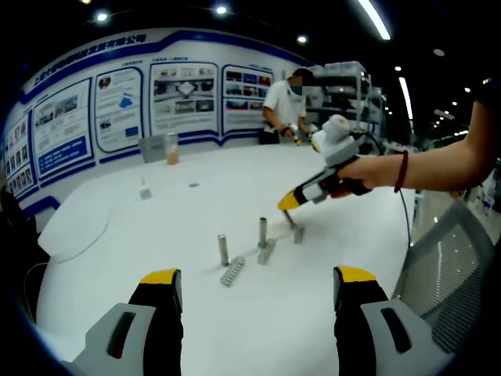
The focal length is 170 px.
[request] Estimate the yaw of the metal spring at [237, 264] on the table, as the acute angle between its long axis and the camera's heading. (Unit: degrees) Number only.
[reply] 18
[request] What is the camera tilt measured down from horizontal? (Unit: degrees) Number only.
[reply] 23
